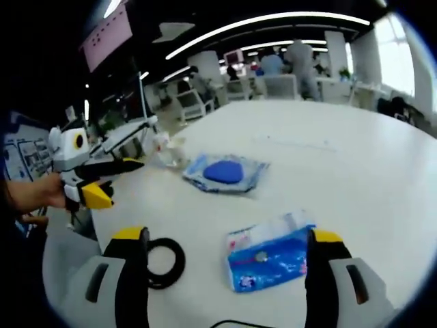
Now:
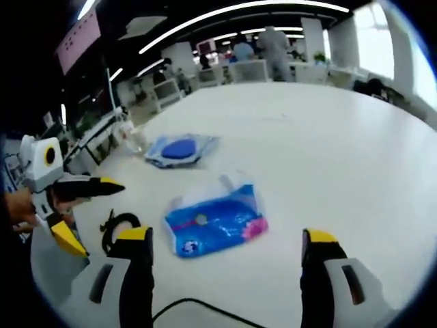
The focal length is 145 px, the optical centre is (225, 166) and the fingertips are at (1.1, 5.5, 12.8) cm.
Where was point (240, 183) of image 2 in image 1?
[303, 223]
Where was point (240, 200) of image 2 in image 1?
[302, 239]
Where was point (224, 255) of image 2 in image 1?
[280, 289]
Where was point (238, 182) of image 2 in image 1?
[301, 222]
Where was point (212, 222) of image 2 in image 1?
[273, 259]
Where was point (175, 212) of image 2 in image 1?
[239, 252]
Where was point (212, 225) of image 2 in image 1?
[271, 262]
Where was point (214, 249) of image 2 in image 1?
[271, 284]
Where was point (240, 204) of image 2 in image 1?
[302, 243]
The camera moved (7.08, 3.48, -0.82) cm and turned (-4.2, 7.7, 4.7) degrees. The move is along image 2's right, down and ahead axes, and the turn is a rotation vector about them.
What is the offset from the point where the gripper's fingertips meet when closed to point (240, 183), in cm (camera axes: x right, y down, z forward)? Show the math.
Match in image 1: (303, 223)
Lens distortion: too large to triangulate
Estimated depth: about 19.8 cm
Right of the camera = (x - centre x) * depth / focal length = (240 - 225) * 19.8 / 145 = 2.0 cm
Down from the camera = (y - centre y) * depth / focal length = (183 - 166) * 19.8 / 145 = 2.3 cm
Offset = (right, down, depth) - fingertips = (2.0, 2.3, 19.8) - (1.1, 5.5, 12.8) = (0.9, -3.2, 7.0) cm
Would the fingertips close on that exact spot? no
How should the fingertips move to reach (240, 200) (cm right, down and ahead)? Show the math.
Match in image 1: (302, 239)
Lens distortion: too large to triangulate
Estimated depth: about 19.3 cm
Right of the camera = (x - centre x) * depth / focal length = (240 - 225) * 19.3 / 145 = 2.0 cm
Down from the camera = (y - centre y) * depth / focal length = (200 - 166) * 19.3 / 145 = 4.5 cm
Offset = (right, down, depth) - fingertips = (2.0, 4.5, 19.3) - (1.1, 5.5, 12.8) = (0.9, -1.0, 6.5) cm
Would the fingertips close on that exact spot? no
